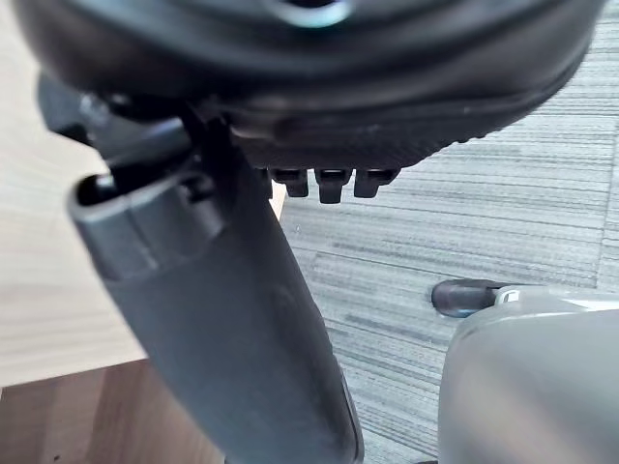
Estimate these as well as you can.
### Which is the closer of the two, pixel column 475, row 134 or pixel column 548, row 209?
pixel column 475, row 134

### In this image, which is closer: pixel column 103, row 360 or pixel column 69, row 164?
pixel column 69, row 164

### I'm trying to tell which is farther from the camera, pixel column 156, row 178 or pixel column 541, row 179.
pixel column 541, row 179

